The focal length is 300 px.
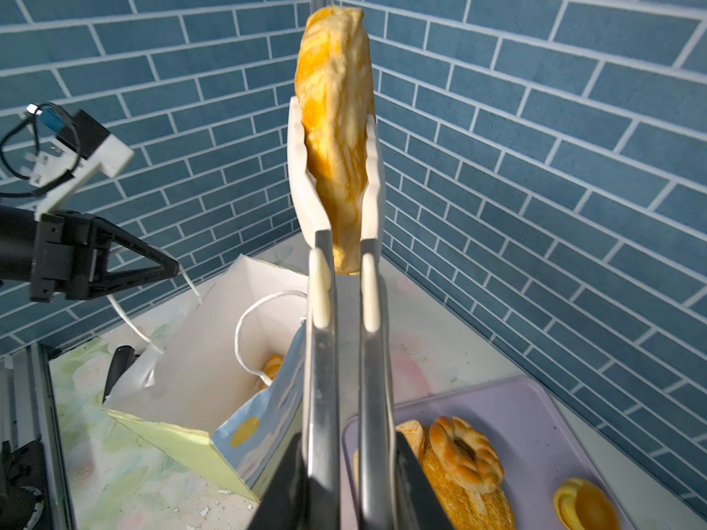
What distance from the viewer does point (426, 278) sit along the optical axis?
0.71m

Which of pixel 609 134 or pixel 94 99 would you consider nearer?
pixel 609 134

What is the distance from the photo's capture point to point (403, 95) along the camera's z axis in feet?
1.83

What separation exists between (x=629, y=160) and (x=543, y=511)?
1.535ft

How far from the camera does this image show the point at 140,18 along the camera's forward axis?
18.01 inches

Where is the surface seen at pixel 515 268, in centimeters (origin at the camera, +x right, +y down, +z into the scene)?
(28.0, 0.7, 52.9)

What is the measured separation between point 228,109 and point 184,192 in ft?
0.61

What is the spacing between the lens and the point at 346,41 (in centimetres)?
13.9

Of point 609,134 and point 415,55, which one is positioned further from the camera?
point 415,55

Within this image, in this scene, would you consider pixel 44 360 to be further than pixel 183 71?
Yes

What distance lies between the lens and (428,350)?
1.976 ft

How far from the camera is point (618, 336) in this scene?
447mm

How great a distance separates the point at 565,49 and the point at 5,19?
2.240ft

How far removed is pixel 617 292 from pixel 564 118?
23.3cm

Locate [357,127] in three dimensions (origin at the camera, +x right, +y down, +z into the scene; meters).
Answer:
(0.002, -0.058, 0.137)

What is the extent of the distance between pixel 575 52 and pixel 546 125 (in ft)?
0.25

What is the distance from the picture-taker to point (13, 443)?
18.15 inches

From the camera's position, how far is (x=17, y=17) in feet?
1.24

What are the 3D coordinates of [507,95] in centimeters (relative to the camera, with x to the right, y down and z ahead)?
(21.3, -22.0, 43.1)

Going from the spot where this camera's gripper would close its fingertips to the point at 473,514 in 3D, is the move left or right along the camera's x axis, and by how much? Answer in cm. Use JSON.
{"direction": "right", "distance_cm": 16.4}

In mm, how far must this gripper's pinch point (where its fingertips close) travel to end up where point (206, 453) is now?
252

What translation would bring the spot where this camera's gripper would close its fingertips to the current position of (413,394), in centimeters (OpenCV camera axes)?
(11.6, 17.3, 46.1)

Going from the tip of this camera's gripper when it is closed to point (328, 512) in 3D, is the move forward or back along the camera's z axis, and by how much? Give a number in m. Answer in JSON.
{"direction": "back", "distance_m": 0.033}

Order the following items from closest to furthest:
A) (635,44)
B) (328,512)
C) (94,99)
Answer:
1. (328,512)
2. (635,44)
3. (94,99)

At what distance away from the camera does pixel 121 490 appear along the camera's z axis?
42.6cm

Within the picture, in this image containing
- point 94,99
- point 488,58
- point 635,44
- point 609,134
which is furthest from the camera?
point 94,99

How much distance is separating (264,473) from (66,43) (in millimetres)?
609
